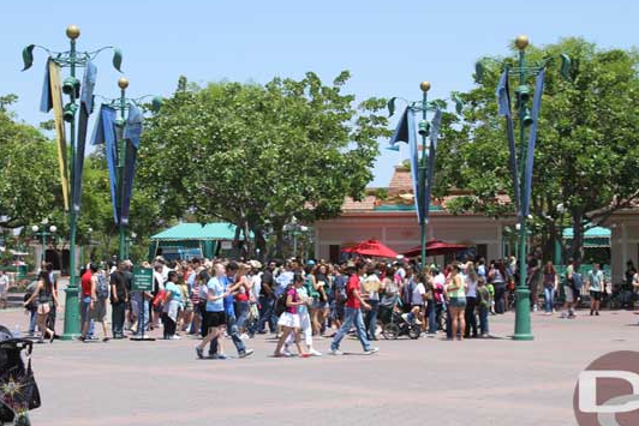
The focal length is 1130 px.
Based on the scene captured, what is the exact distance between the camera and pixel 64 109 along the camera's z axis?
23.3 metres

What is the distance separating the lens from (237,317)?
21244mm

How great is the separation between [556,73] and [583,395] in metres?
28.4

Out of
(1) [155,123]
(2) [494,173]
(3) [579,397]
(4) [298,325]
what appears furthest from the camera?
(1) [155,123]

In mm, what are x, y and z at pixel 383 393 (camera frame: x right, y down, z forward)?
(767, 2151, 13440)

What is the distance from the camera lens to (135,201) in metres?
55.1

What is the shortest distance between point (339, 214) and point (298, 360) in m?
30.8

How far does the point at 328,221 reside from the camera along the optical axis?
174ft

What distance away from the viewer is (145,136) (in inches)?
1814

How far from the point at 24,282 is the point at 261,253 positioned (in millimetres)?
13686

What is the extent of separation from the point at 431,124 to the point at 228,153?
1596cm

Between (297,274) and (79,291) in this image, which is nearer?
(297,274)

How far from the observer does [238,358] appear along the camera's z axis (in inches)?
735

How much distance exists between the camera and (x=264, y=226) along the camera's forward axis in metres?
48.0

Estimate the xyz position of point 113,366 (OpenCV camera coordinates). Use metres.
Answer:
(-3.10, 2.31, 16.95)

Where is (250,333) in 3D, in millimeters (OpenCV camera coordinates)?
(-1501, 2610, 24464)

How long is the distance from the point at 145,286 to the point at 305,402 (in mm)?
11107

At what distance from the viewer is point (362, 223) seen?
52620 millimetres

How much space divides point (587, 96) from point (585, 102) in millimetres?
318

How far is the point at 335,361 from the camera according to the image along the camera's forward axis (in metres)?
18.0

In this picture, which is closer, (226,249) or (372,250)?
(372,250)

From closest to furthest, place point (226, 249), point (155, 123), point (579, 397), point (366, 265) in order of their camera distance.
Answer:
point (579, 397) < point (366, 265) < point (155, 123) < point (226, 249)

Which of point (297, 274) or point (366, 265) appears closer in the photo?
point (297, 274)
